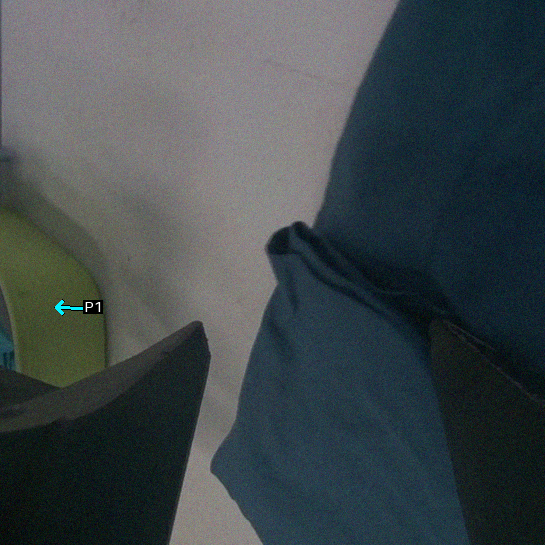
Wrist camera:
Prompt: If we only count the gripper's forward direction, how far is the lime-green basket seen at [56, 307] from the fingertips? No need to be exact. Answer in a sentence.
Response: In the pointing direction, the distance still to close between the jaws and the lime-green basket seen at [56, 307] is 13 cm.

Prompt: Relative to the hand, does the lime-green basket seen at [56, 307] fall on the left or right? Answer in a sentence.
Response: Compared with the jaws, the lime-green basket seen at [56, 307] is off to the left.

